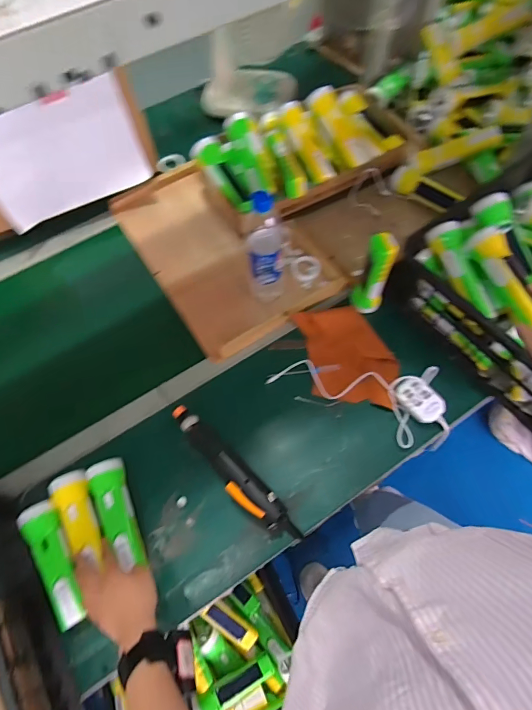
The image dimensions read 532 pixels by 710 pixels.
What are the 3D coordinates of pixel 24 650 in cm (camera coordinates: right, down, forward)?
(-30.5, 37.2, 50.3)

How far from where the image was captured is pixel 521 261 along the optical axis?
0.660 meters

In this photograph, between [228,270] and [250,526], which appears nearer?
[250,526]

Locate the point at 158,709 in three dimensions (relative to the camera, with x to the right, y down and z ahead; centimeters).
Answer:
(-10.5, 34.8, 39.2)

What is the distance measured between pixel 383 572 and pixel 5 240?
0.969 m

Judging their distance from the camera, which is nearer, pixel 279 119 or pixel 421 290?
pixel 421 290

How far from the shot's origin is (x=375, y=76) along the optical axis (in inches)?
39.86

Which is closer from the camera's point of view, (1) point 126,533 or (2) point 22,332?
(1) point 126,533

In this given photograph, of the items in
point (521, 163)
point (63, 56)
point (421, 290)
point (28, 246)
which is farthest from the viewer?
point (28, 246)

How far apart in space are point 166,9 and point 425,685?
18.98 inches

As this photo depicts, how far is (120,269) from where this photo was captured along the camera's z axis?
96.6cm

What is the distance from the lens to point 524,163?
78.9 centimetres

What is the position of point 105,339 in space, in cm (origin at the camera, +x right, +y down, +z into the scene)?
(-35.5, -3.3, 88.9)

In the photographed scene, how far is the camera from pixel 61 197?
84.8cm

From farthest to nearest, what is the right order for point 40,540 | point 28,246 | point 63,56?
point 28,246, point 40,540, point 63,56

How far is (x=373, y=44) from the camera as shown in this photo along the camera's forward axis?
0.971m

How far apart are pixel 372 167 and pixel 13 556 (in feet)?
3.102

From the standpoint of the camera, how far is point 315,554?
1.212 metres

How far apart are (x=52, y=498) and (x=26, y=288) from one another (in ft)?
1.666

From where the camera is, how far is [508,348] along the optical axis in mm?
603

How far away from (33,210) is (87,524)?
0.640 metres

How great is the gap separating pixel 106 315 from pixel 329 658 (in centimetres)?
85.0

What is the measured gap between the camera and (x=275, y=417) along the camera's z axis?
68.4 cm
